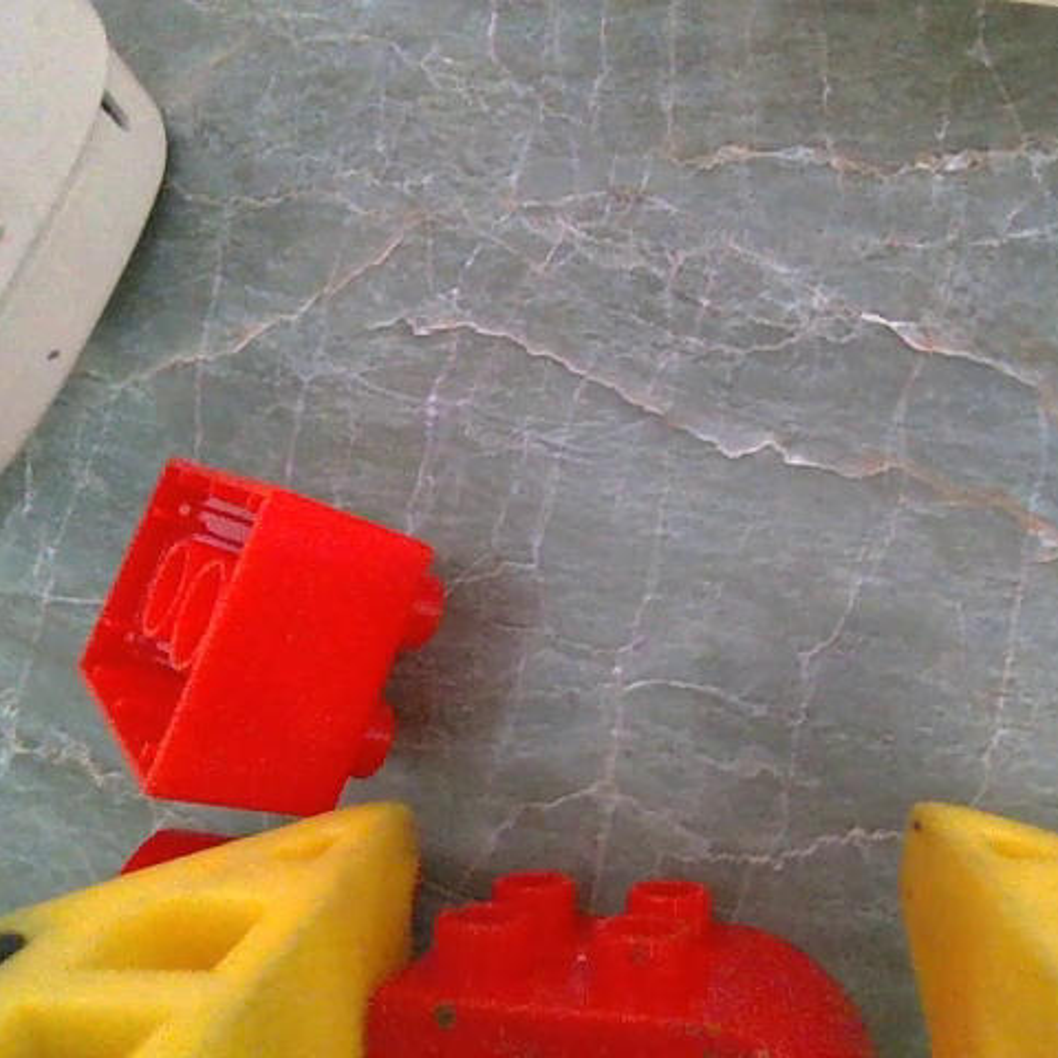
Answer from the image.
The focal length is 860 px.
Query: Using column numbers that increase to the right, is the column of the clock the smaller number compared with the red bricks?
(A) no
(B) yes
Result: B
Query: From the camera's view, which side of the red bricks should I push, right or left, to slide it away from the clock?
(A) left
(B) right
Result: A
